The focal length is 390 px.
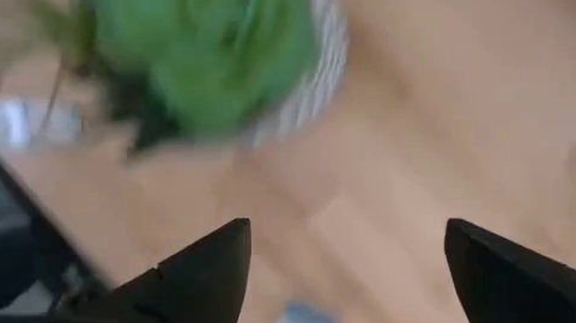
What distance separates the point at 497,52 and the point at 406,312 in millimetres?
214

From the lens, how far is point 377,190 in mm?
305

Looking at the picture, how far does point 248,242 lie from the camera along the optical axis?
0.103 m

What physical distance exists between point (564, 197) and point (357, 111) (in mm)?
163

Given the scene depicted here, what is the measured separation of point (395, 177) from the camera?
300 millimetres

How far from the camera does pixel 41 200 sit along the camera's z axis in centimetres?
40.5

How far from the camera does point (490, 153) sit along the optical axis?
0.277 m

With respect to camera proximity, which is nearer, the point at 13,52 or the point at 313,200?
the point at 313,200

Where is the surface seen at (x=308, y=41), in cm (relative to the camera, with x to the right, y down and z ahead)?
(0.8, -4.7, 15.2)

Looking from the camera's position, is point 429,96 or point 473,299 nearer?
point 473,299

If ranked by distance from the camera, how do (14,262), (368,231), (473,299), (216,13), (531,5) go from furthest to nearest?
(14,262)
(368,231)
(531,5)
(216,13)
(473,299)

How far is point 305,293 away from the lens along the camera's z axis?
33.7 cm

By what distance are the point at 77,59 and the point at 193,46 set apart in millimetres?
57

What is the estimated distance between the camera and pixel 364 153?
0.998ft

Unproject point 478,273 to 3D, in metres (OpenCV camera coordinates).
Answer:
(0.044, 0.026, 0.086)

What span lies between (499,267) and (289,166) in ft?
0.822

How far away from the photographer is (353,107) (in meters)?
0.301

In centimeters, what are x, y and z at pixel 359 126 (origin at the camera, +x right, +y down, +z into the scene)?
(5.6, -2.7, 30.2)

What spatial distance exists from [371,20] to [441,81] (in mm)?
69

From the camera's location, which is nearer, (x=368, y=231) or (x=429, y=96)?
(x=429, y=96)

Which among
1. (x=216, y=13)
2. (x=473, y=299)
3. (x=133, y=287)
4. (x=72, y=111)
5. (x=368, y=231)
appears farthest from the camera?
(x=72, y=111)

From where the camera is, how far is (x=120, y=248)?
0.387 metres

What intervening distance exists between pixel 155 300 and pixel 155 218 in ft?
1.063
